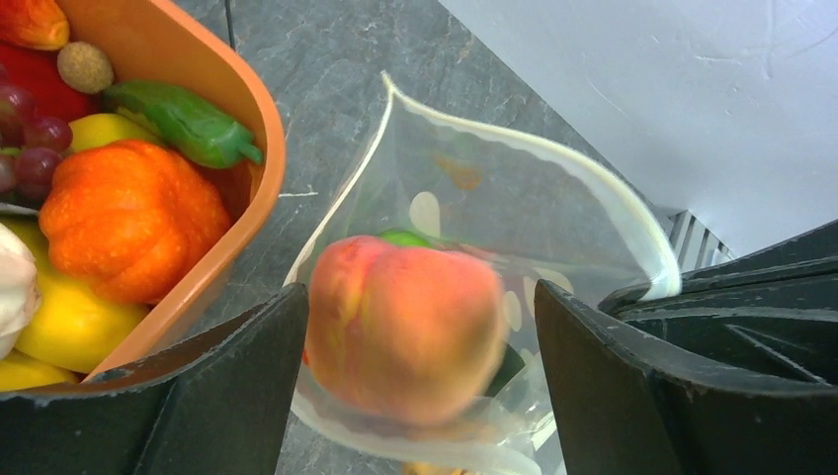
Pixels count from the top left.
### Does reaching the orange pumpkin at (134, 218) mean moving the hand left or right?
That's left.

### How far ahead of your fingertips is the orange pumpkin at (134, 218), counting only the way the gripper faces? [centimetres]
4.6 centimetres forward.

